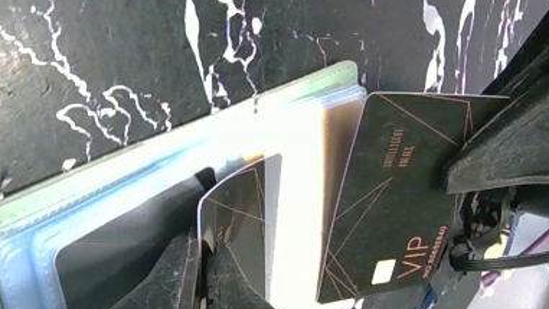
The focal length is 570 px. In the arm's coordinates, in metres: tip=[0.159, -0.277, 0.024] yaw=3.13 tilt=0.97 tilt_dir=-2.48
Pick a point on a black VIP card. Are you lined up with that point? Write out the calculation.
Black VIP card: at (396, 211)
Where the gripper would land, going straight down: (167, 241)
Error right in the image: about 0.089 m
Error up in the image: about -0.010 m, ignoring height (the point only appears above the landing spot because of the viewpoint)
Image right, in the arm's axes = (cos(yaw), sin(yaw)) = (cos(3.13), sin(3.13)) = (-1.000, 0.012)
Image up, in the arm's axes = (-sin(yaw), cos(yaw)) = (-0.012, -1.000)
Move = error right * image right + error up * image up = 0.089 * (-1.000, 0.012) + (-0.010) * (-0.012, -1.000) = (-0.089, 0.011) m
Target = tip + move = (0.159, -0.277) + (-0.089, 0.011) = (0.070, -0.266) m
Distance to move = sqrt((-0.089)^2 + 0.011^2) = 0.090 m
Lined up (within 0.02 m)? 0.090 >= 0.02, so no
